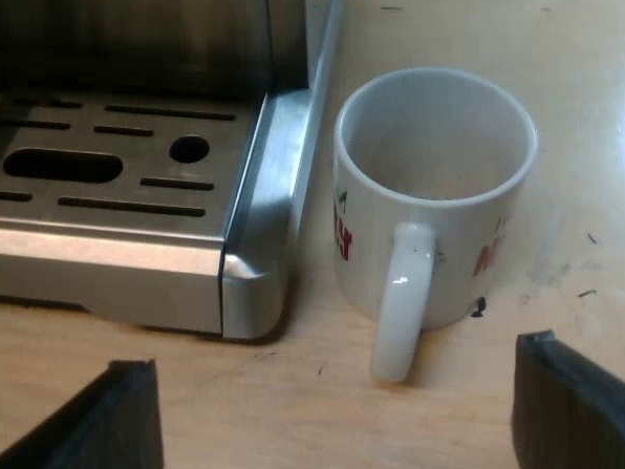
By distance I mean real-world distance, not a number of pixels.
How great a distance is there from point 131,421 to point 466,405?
22.0 centimetres

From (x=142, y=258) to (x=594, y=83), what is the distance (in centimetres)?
32.3

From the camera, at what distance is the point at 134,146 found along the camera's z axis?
0.313 metres

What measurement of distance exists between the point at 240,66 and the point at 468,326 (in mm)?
178

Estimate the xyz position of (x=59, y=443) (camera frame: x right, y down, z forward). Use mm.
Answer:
(-32, 26, 81)

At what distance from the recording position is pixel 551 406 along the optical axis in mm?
96

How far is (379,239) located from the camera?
264mm

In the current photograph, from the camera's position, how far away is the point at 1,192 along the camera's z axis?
0.965 ft

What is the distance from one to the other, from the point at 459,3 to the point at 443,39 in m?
0.048

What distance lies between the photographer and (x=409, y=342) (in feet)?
0.791

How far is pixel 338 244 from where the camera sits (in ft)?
0.997

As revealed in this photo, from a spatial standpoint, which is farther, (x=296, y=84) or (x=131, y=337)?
(x=296, y=84)

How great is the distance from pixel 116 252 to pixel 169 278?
2.5cm

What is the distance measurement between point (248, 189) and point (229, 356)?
8.0cm

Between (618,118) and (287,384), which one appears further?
(618,118)

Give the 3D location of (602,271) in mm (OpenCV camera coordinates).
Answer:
(152, 19, 335)

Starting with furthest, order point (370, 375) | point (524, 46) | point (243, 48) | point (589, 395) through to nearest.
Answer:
point (524, 46) > point (243, 48) > point (370, 375) > point (589, 395)

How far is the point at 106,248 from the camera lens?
276 mm

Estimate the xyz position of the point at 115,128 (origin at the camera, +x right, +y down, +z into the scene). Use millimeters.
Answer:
(-97, -52, 321)

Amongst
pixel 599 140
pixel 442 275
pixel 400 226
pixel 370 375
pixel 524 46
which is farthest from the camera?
pixel 524 46

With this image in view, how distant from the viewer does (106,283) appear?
283mm

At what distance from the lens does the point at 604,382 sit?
8.9 centimetres

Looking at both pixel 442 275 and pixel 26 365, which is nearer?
pixel 442 275
